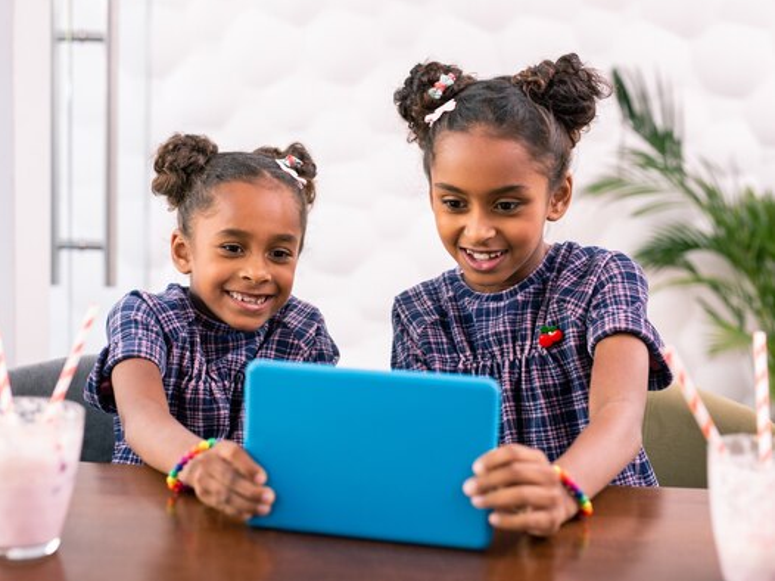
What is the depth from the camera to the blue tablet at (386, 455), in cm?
94.9
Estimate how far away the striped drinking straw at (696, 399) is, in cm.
88.0
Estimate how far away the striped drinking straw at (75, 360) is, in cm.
95.7
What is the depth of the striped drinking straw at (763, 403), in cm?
87.1
